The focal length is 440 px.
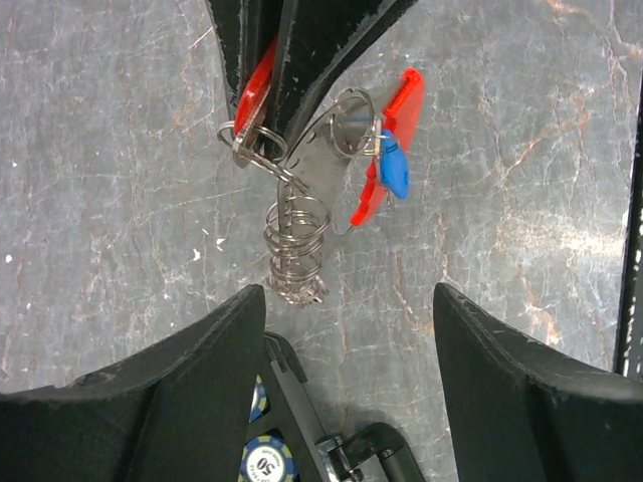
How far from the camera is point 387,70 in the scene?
1.262 ft

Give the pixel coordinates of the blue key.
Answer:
(395, 173)

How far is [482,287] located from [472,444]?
253 mm

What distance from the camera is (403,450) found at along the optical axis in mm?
314

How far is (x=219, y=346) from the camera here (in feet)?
0.324

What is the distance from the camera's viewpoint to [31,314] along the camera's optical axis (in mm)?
432

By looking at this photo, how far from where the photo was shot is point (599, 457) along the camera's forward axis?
51 millimetres

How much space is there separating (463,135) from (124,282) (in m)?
0.332

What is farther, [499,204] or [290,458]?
[499,204]

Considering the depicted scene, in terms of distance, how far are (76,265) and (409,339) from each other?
319 millimetres

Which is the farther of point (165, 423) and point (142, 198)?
point (142, 198)

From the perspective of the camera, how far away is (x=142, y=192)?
0.425 m

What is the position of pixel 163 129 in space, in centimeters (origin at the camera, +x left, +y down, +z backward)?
(15.2, -10.8, -43.2)

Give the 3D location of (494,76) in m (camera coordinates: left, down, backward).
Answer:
(-0.148, -0.140, -0.360)

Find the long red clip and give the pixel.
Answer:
(404, 99)

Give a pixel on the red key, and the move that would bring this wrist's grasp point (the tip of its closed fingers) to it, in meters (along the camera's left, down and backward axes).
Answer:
(259, 86), offset (0.022, -0.051, 0.058)

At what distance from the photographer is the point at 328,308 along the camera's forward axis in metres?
0.362

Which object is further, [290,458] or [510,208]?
[510,208]

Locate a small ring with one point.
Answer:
(252, 146)

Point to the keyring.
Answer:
(320, 151)

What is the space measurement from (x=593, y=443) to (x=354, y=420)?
0.316m

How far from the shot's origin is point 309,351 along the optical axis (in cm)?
36.0
